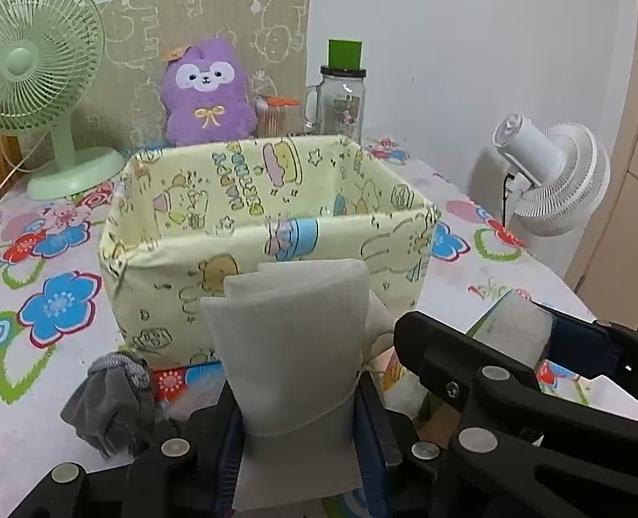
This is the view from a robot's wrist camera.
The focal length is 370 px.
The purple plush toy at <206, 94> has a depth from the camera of 19.4 inches.
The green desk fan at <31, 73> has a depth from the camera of 11.7 inches.
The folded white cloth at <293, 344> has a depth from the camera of 3.6 inches.
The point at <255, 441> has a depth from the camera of 3.6 inches.
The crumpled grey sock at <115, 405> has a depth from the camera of 6.1 inches.
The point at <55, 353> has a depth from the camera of 8.6 inches.
